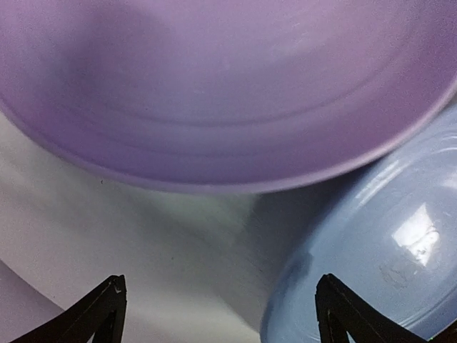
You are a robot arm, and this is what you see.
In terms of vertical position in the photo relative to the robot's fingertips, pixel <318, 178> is further up.
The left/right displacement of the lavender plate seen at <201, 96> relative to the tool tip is 0.3 inches left.
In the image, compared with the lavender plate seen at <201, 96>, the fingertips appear lower.
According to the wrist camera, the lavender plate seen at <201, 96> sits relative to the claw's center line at 2.9 inches up.
